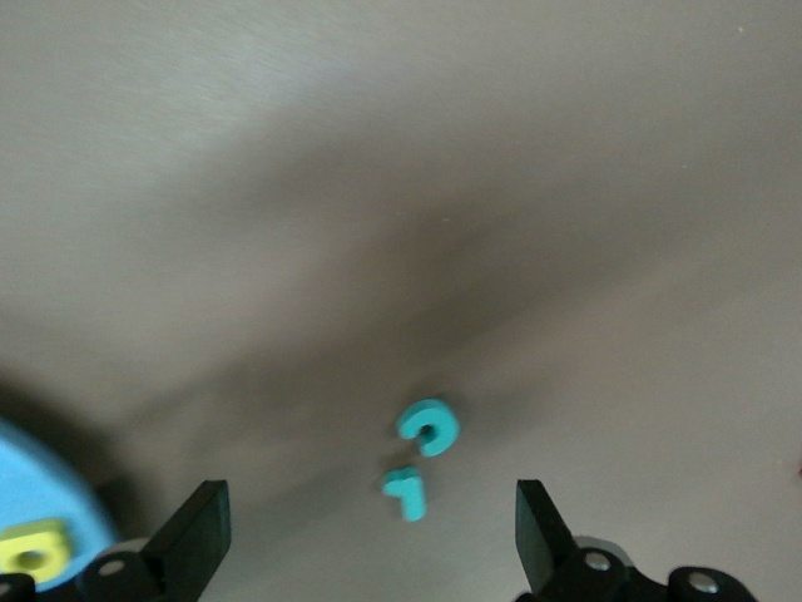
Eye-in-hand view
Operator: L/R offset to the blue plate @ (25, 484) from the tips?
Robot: left 5.4 inches
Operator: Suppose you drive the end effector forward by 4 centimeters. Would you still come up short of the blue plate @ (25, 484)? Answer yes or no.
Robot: no
